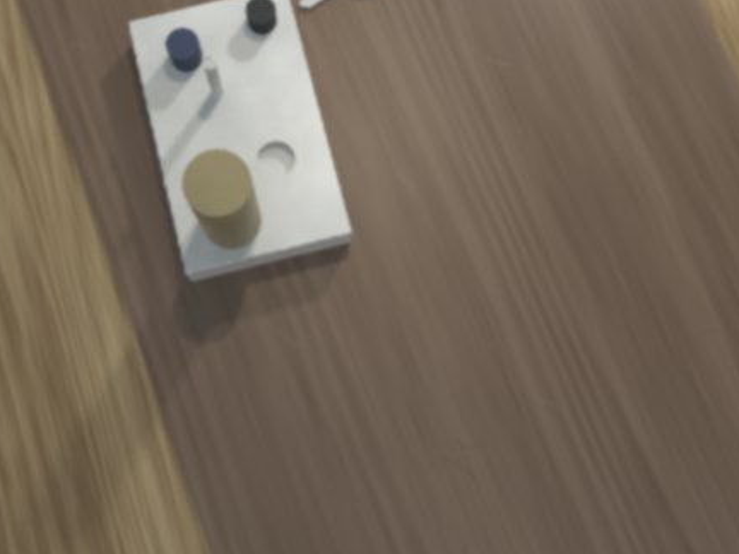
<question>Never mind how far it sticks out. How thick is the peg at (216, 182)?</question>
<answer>1.0 inches</answer>
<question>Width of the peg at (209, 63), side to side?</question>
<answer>0.2 inches</answer>
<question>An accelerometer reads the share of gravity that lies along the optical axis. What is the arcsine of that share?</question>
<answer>80°</answer>
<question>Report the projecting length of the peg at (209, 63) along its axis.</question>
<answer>1.3 inches</answer>
